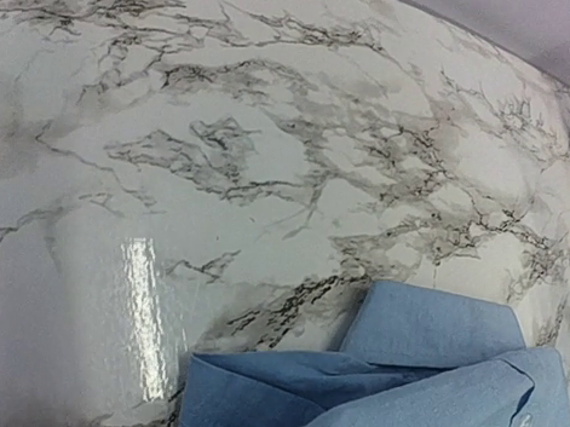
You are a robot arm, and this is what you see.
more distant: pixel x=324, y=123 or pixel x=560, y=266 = pixel x=560, y=266
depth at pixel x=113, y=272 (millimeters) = 152
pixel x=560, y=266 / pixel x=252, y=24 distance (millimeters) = 319
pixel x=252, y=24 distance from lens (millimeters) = 224
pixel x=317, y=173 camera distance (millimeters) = 211
